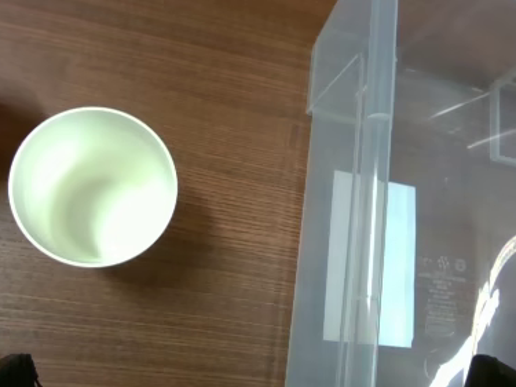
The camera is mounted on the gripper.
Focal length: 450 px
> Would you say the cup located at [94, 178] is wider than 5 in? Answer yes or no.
no
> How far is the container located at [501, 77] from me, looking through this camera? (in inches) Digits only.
15
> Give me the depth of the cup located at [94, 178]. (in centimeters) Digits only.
29
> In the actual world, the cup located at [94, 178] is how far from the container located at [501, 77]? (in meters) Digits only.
0.33
